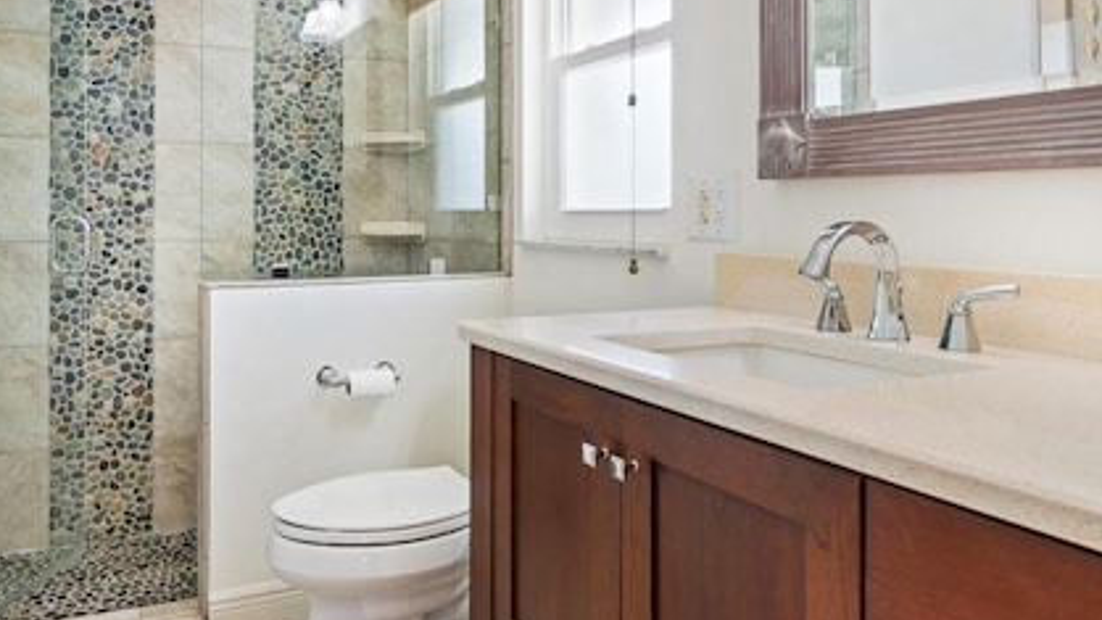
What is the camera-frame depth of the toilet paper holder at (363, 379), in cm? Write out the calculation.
Opposite edges: (316, 383), (401, 377)
True span across the view ≈ 23.4 cm
Span in the image = √((401 − 316)² + (383 − 377)²) = 85 px
Focal length ≈ 880 px
Depth = focal length × true span / span in the image = 880 × 23.4 / 85 = 242.3 cm
